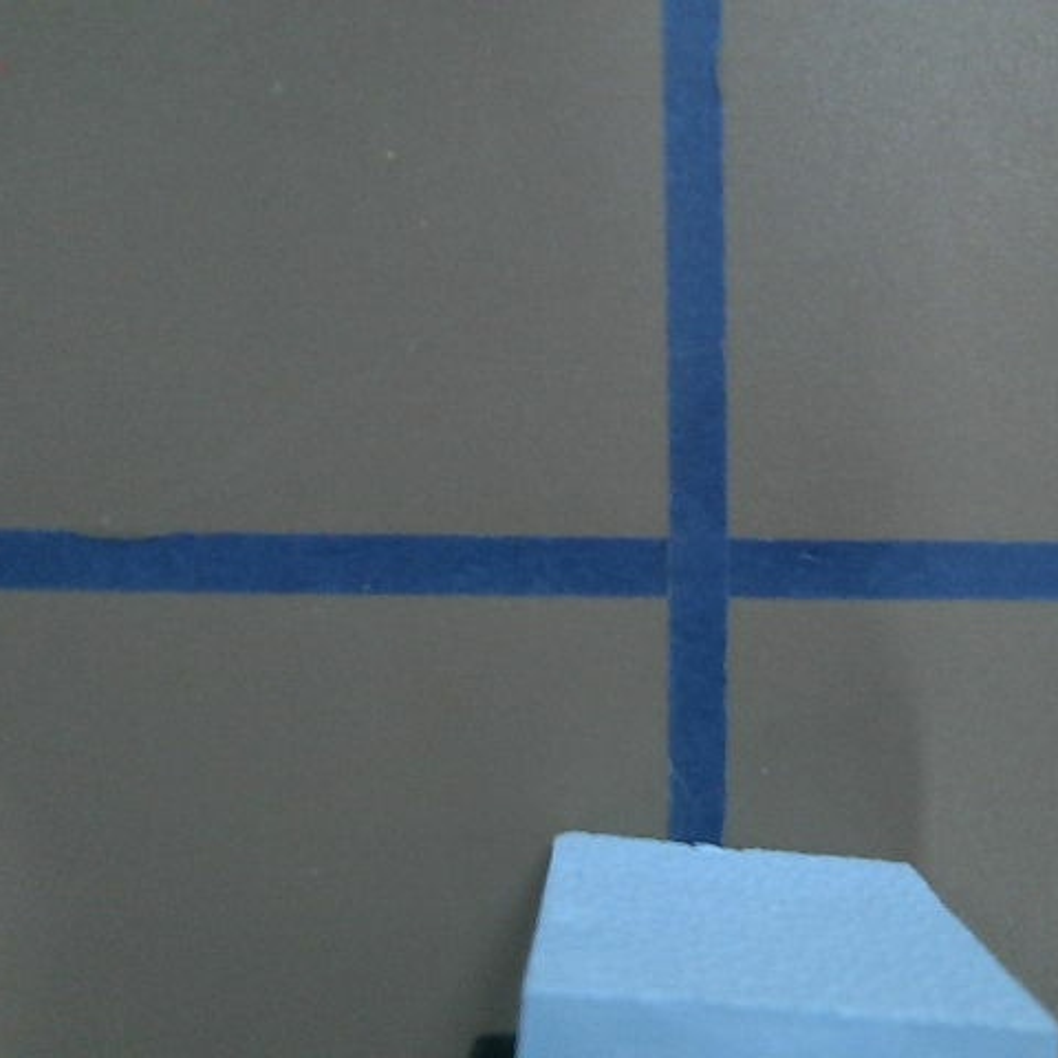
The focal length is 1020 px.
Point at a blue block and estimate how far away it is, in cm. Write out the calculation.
Position in the image: (675, 948)
Edges: (534, 945), (979, 945)
Span in the image = 979 − 534 = 445 px
Actual span ≈ 5.8 cm
Distance = focal length × actual span ÷ span in the image = 1020 × 5.8 ÷ 445 = 13.3 cm
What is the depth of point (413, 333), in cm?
17.1
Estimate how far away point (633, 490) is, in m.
0.172
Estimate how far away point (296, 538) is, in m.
0.170
